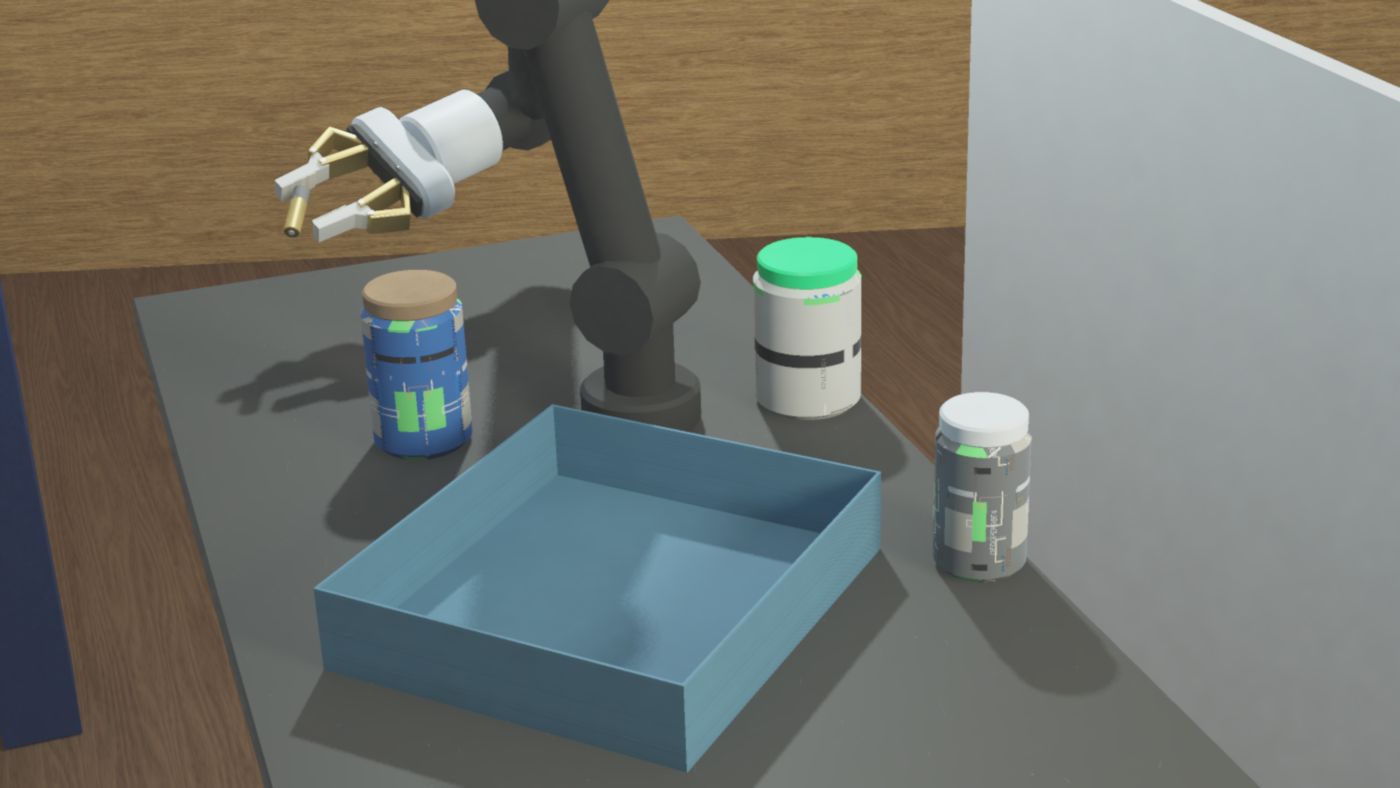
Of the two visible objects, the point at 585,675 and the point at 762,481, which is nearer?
the point at 585,675

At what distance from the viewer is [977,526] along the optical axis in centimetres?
143.8

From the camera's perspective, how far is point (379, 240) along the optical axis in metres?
4.42

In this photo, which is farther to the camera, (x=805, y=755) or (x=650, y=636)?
(x=650, y=636)

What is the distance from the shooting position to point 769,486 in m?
1.53

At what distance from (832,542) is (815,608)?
0.05m

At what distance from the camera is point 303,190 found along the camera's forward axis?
1.80 meters

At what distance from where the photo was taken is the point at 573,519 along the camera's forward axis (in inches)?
61.34

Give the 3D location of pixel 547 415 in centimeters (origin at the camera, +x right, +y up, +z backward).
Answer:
(-11.7, -1.6, -159.3)

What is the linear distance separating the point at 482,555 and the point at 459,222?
2.96m

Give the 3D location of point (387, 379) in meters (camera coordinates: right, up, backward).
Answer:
(-0.245, 0.011, -1.628)

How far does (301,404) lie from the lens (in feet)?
5.78

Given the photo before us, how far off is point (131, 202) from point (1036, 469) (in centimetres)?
267.9

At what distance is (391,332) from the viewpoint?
160.8cm

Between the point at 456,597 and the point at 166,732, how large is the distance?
59.94 inches

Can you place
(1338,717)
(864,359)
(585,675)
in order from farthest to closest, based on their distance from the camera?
(864,359) → (1338,717) → (585,675)

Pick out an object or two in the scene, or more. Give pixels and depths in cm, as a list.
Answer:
- battery (296, 211): 178.7 cm
- jar (416, 364): 161.9 cm

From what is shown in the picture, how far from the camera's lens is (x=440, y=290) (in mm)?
1623
